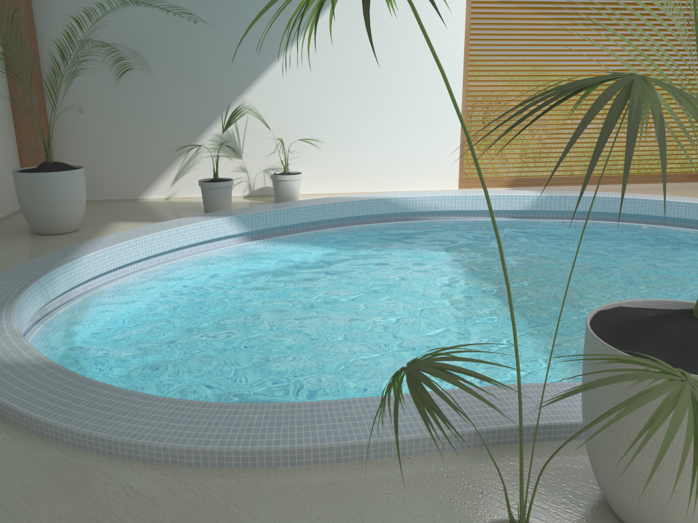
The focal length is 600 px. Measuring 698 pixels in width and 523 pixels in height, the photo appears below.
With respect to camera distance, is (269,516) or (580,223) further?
(580,223)

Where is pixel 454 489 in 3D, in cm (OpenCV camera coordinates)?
(38, 82, 216)

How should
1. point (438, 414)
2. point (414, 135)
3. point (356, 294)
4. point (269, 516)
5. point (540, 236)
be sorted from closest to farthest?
point (438, 414) < point (269, 516) < point (356, 294) < point (540, 236) < point (414, 135)

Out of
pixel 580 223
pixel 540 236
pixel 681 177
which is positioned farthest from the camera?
pixel 681 177

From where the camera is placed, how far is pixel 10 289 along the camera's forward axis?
4165mm

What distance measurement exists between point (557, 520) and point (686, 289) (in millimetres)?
3833

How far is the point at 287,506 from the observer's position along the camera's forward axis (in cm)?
208

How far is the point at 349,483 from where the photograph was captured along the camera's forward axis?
2.20 m

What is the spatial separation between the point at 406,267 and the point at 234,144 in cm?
344

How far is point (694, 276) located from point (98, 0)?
727cm

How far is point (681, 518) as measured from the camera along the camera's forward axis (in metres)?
1.75

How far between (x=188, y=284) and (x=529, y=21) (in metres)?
12.6

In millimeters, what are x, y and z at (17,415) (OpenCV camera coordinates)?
(-1414, 655, 2577)

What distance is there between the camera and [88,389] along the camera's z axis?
2745 millimetres

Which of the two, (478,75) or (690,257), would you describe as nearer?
(690,257)

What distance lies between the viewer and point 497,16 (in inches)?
596

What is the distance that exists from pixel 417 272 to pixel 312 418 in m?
3.30

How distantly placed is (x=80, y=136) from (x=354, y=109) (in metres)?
3.57

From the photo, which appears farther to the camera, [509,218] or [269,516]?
[509,218]

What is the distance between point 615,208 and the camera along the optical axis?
7.64m

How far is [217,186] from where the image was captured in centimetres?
706

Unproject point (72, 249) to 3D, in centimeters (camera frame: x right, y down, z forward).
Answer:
(-238, -10, 521)

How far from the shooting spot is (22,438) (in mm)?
2499
